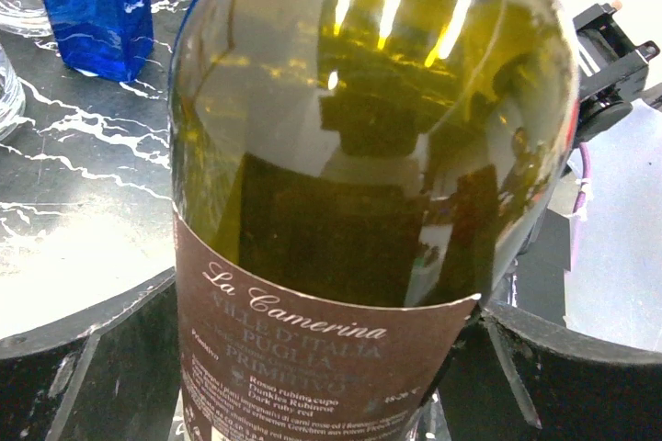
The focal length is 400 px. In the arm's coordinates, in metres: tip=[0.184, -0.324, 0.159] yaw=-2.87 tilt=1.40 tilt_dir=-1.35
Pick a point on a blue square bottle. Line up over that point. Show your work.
Blue square bottle: pixel (102, 28)
Spot straight below the gripper: (307, 271)
Error right in the picture ~ -0.135 m
Error up in the picture ~ 0.211 m
Picture right, in the arm's axes = (cos(yaw), sin(yaw)) = (cos(-2.87), sin(-2.87)) = (-0.963, -0.268)
Picture up, in the arm's axes = (-sin(yaw), cos(yaw)) = (0.268, -0.963)
Move = error right * picture right + error up * picture up = -0.135 * (-0.963, -0.268) + 0.211 * (0.268, -0.963) = (0.187, -0.167) m
Goal = tip + move = (0.184, -0.324) + (0.187, -0.167) = (0.371, -0.491) m
Length of the move = sqrt(0.187**2 + (-0.167)**2) = 0.251 m
Already lined up (within 0.02 m)? 0.251 >= 0.02, so no
